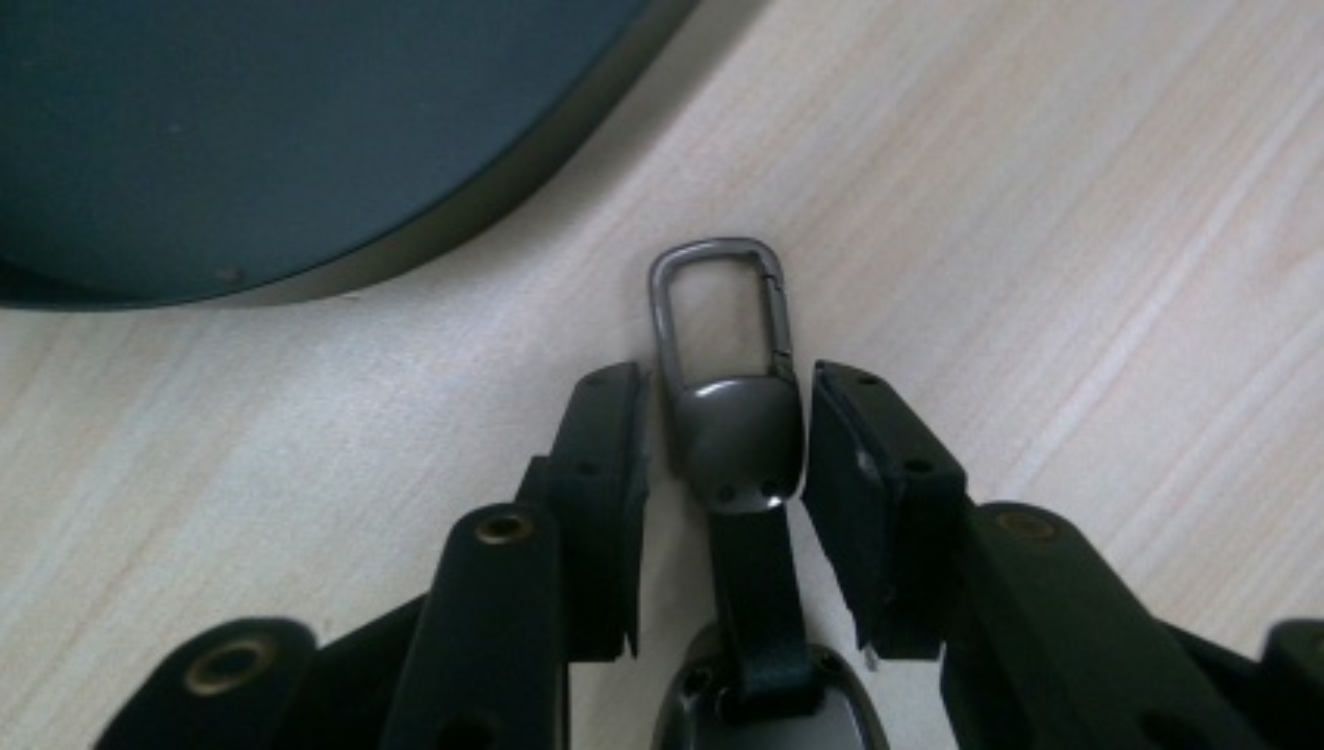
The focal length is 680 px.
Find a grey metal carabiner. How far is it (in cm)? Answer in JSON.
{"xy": [738, 414], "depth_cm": 8.8}
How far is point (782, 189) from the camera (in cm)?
11.1
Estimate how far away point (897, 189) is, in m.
0.11
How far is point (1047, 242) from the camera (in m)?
0.12
